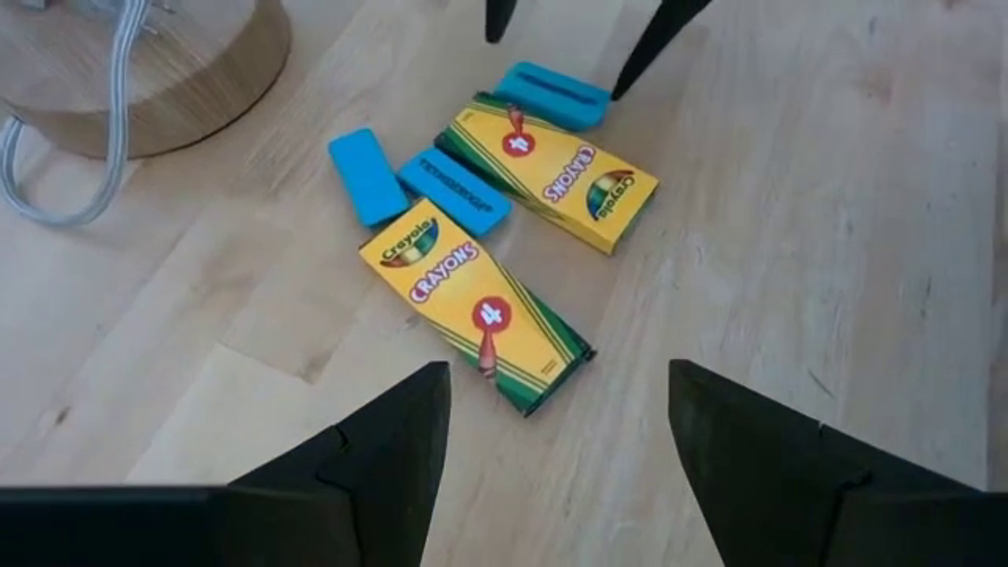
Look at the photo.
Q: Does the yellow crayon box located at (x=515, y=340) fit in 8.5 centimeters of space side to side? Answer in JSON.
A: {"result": true}
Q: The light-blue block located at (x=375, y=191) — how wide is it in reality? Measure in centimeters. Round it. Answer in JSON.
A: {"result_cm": 2}
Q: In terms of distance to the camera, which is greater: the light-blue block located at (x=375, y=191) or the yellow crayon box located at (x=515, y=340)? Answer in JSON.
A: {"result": "light-blue block"}
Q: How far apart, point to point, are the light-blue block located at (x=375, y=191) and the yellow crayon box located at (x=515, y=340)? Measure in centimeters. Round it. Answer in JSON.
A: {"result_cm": 9}
